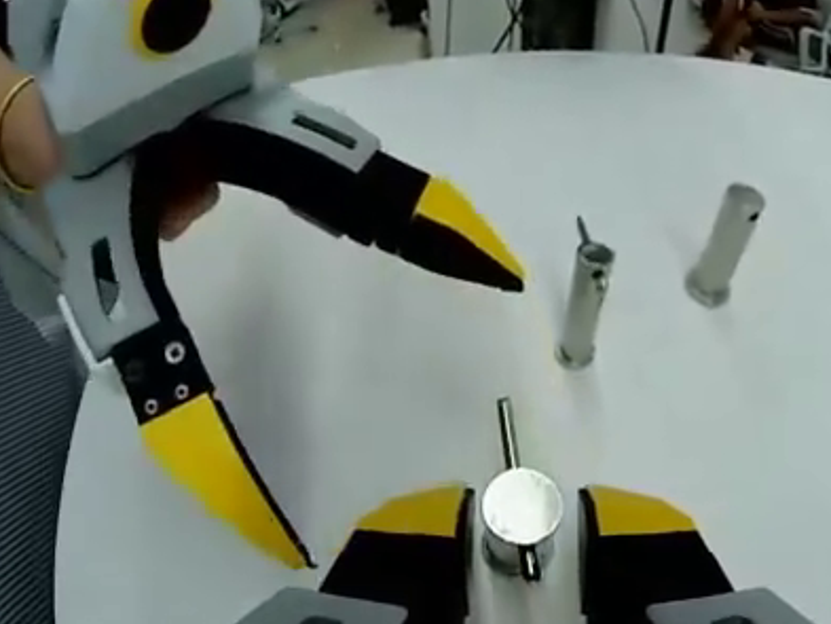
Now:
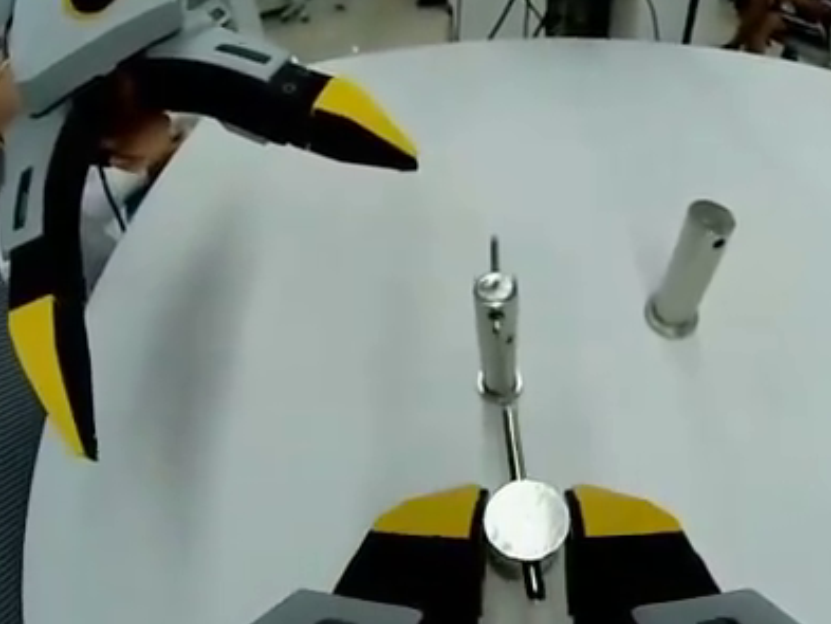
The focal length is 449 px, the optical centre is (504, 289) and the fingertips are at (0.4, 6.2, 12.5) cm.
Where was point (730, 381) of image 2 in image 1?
[763, 341]
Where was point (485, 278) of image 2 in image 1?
[586, 246]
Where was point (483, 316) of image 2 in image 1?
[583, 278]
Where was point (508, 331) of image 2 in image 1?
[604, 291]
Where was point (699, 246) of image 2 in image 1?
[736, 220]
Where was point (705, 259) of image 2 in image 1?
[740, 232]
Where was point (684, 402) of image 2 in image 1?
[728, 360]
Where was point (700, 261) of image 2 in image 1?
[736, 234]
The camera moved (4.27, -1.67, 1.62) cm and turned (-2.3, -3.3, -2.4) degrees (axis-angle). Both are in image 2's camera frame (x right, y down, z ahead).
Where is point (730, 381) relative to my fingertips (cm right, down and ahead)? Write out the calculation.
Same point in image 1: (763, 341)
Lens distortion: too large to triangulate
Depth ≈ 18.0 cm
Right of the camera ≈ 10.1 cm
Down from the camera ≈ 4.1 cm
From the fingertips = (right, down, depth) - fingertips = (10.1, 4.1, 18.0) - (0.4, 6.2, 12.5) = (9.7, -2.1, 5.5) cm
Would the fingertips close on that exact spot? no
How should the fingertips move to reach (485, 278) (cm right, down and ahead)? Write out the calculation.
Same point in image 1: (586, 246)
Lens distortion: small
With the camera's turn undone = (586, 246) rotated by (2.3, 3.3, 2.4) degrees = (616, 231)
Disparity in x = 616 - 485 = 131 px
Pixels from centre = 616 - 504 = 112 px
Depth = (focal length * move right - pixels from centre * move ahead) / disparity = (449 * 4.27 - 112 * 1.62) / 131 = (1917.23 - 181.44) / 131 = 1735.79 / 131 = 13.3 cm
Right of the camera = (x - centre x) * depth / focal length = (485 - 504) * 13.3 / 449 = -0.6 cm
Down from the camera = (y - centre y) * depth / focal length = (278 - 289) * 13.3 / 449 = -0.3 cm
From the fingertips = (right, down, depth) - fingertips = (-0.6, -0.3, 13.3) - (0.4, 6.2, 12.5) = (-1.0, -6.5, 0.8) cm
Would the fingertips close on that exact spot? no
